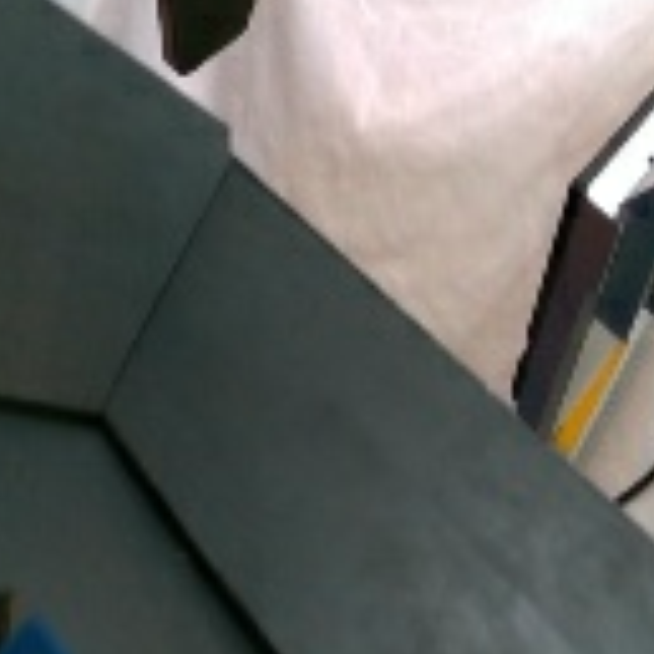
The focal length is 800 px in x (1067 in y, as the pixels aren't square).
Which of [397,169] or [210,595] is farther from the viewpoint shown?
[397,169]

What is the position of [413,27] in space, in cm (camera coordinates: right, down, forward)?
(7.4, -19.3, 68.8)

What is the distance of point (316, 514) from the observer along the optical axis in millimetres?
470

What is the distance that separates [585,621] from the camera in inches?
17.12

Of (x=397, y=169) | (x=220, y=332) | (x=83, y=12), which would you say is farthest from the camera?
(x=83, y=12)

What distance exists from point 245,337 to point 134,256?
0.089m

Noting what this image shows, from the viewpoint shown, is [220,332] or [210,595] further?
[220,332]

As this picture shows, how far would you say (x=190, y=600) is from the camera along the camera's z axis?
430 mm

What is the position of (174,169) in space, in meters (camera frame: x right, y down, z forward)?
(-0.115, -0.089, 0.597)

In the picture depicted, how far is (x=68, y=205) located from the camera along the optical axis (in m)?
0.507

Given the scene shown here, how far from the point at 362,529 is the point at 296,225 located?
0.702ft

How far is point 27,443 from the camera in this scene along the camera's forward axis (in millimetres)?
447

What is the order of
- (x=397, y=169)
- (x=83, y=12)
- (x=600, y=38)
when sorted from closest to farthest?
(x=600, y=38) < (x=397, y=169) < (x=83, y=12)

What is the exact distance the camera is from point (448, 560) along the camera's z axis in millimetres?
455

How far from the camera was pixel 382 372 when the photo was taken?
53.2 centimetres

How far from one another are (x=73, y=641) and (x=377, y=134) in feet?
1.437

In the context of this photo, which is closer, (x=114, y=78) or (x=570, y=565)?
(x=570, y=565)

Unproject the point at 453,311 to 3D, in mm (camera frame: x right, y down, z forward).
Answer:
(102, -9, 646)

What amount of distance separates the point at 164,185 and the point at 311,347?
0.147m

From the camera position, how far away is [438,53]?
67.2 cm

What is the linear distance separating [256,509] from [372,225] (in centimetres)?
26.7

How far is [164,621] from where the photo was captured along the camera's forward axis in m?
0.401

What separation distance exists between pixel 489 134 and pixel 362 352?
0.192 m
